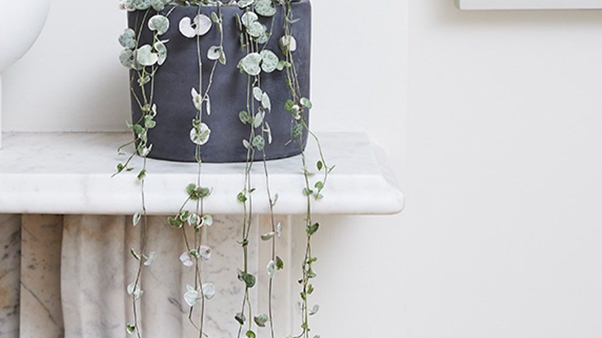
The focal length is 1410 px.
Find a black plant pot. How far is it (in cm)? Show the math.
Position in the image: (221, 87)
Edges: (132, 116), (310, 56)
Apparent size = sqrt((310 - 132)**2 + (116 - 56)**2) = 188 px
True size ~ 18.4 cm
Depth = focal length * true size / apparent size = 1410 * 18.4 / 188 = 138.0 cm
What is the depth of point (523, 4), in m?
1.66
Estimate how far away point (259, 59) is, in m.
1.36
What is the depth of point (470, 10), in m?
1.71
